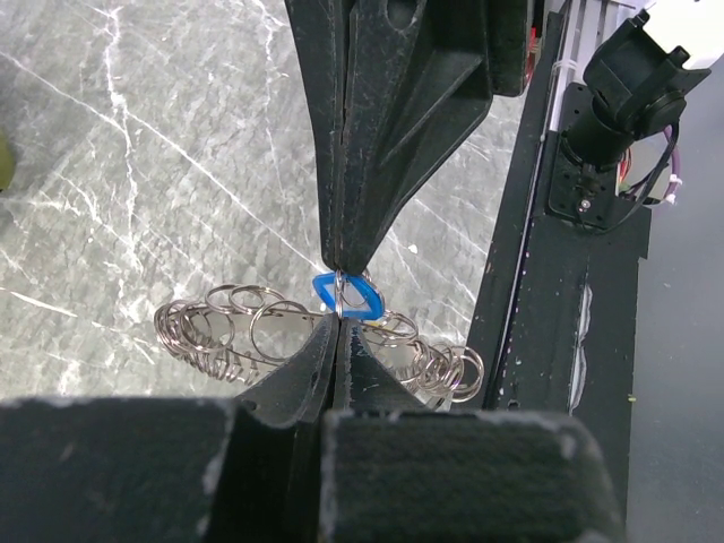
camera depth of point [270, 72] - 0.516 metres.
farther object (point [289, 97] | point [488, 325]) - Point [289, 97].
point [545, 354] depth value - 0.401 metres.
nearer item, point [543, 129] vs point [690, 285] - Point [690, 285].
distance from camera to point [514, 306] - 0.422 metres.
